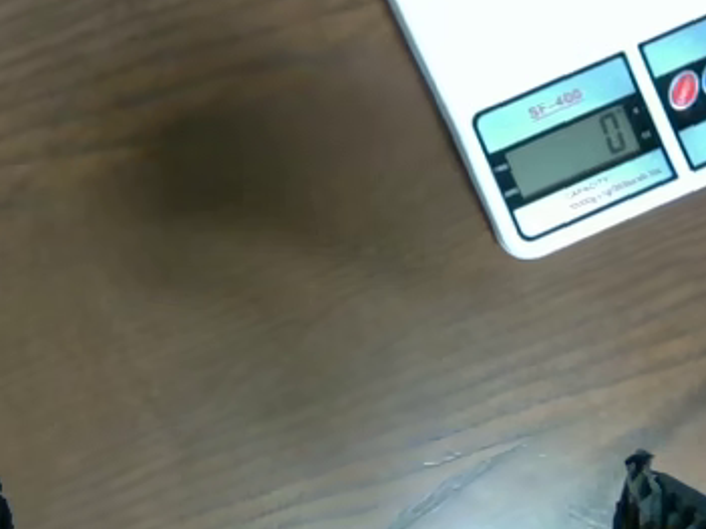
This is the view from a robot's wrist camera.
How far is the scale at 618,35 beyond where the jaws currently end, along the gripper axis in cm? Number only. 20.5
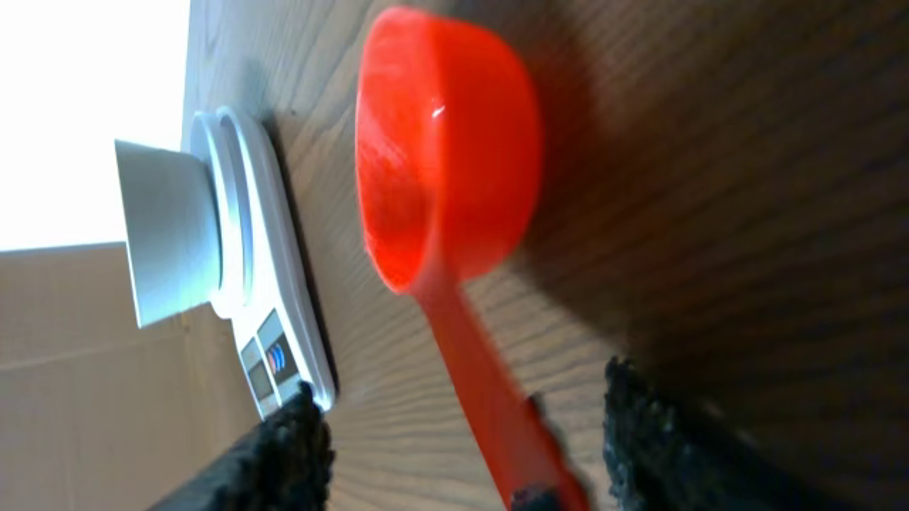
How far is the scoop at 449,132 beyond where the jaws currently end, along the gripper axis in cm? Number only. 2.2
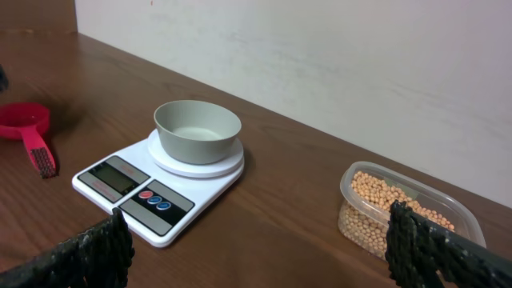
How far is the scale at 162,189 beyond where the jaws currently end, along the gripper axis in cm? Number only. 19.5
